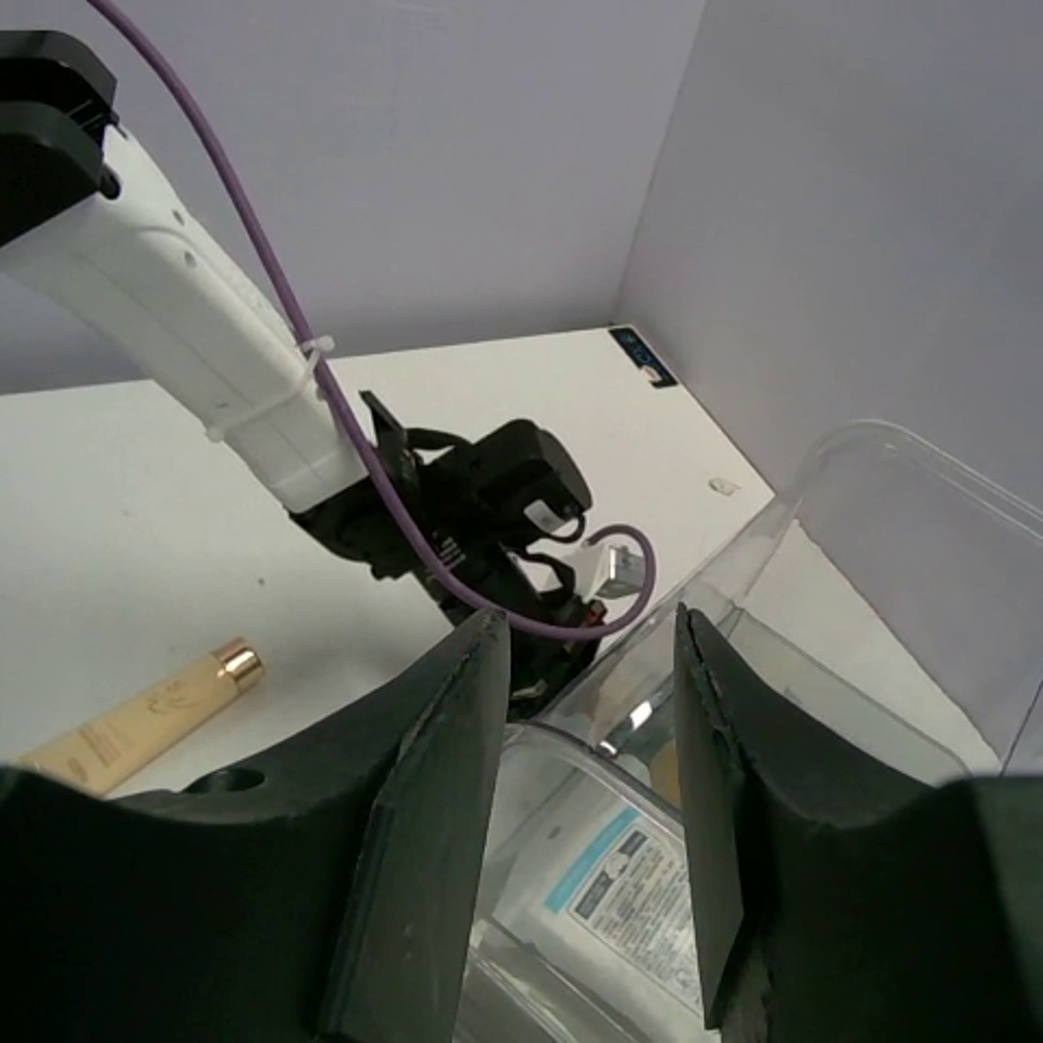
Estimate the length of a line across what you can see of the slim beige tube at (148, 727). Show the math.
True size ≈ 4.0 cm
Opposite edges: (132, 698), (162, 753)
Size in pixels = √((162 - 132)² + (753 - 698)²) = 63 px
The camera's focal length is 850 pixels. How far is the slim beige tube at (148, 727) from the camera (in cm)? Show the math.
Depth = focal length · true size / size in pixels = 850 · 4.0 / 63 = 54.0 cm
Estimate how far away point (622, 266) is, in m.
1.005
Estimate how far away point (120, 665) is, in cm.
56.3
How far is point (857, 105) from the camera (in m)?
0.700
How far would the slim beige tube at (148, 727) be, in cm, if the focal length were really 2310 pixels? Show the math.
Depth = focal length · true size / size in pixels = 2310 · 4.0 / 63 = 146.7 cm
